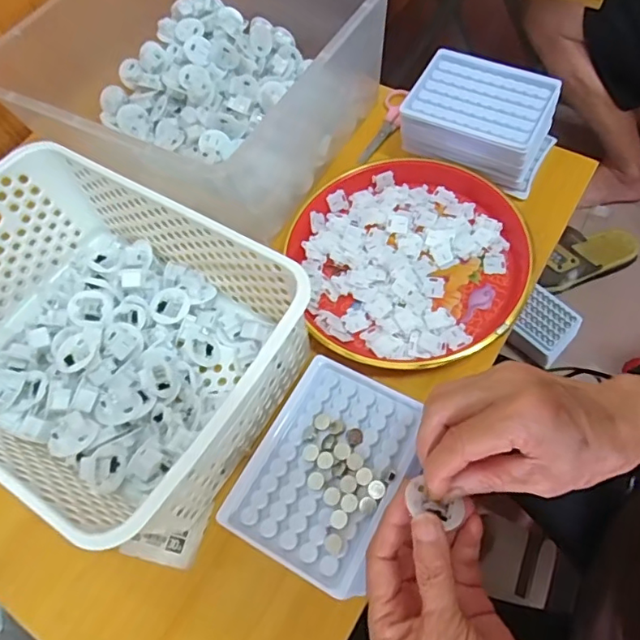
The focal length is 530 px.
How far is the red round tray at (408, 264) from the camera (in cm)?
49.3
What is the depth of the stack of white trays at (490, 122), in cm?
53.7
